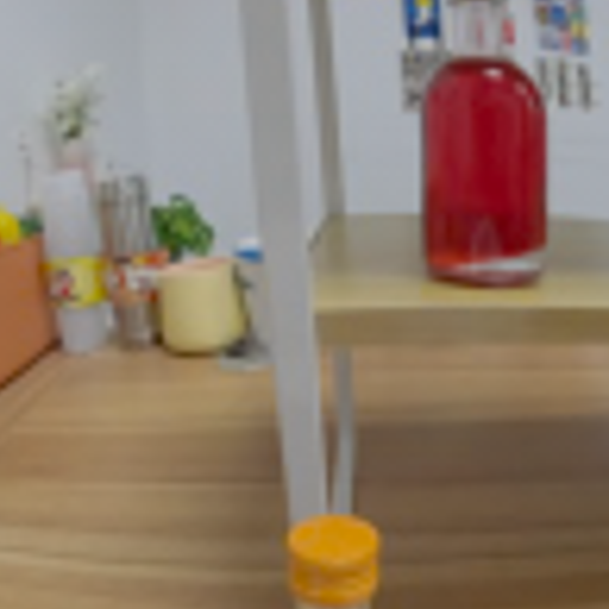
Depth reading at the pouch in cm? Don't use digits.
Not in view
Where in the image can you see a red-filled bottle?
(x=486, y=160)
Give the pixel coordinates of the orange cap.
(x=335, y=555)
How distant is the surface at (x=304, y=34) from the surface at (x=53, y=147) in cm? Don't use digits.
One hundred centimetres
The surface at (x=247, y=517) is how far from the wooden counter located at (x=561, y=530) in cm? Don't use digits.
Eighteen centimetres
